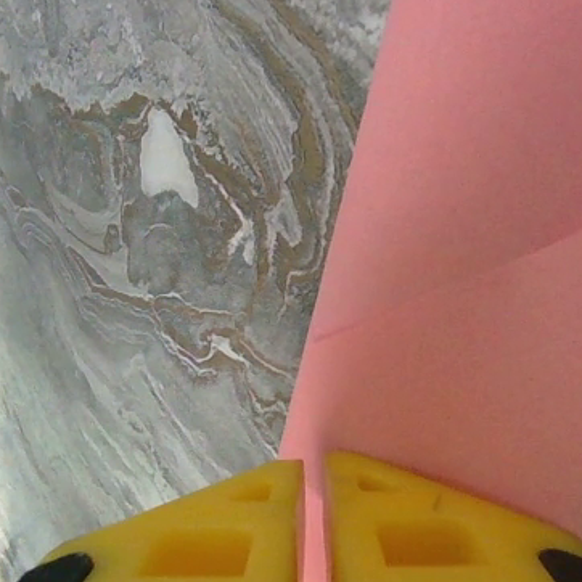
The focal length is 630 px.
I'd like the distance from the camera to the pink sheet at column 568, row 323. The camera is 6.3 centimetres from the pink sheet.
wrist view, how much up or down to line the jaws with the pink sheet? Shift 3.8 centimetres up to line up.
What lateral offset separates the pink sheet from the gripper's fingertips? Best guess: 2.5 centimetres right.
